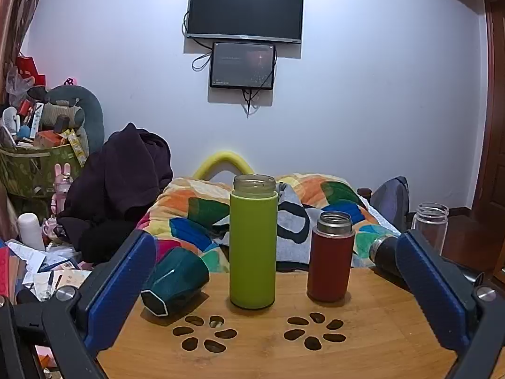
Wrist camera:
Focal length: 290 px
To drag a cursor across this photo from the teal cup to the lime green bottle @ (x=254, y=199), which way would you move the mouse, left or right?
Right

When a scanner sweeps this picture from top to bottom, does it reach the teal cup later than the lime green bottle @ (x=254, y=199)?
Yes

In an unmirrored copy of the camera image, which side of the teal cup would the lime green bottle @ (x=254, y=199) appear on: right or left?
Right

